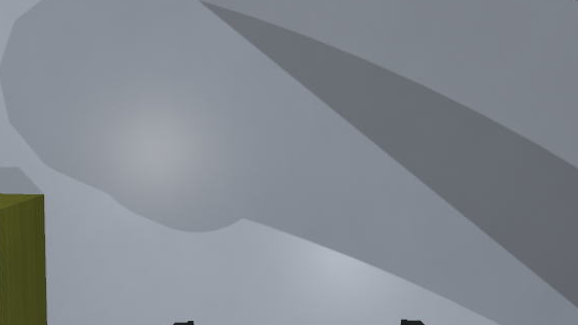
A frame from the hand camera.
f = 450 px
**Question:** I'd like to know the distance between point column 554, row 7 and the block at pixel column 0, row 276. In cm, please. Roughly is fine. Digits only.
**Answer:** 28

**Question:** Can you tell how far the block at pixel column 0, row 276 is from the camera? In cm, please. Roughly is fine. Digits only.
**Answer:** 18

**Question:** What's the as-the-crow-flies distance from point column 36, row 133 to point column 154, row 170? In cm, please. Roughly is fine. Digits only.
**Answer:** 6

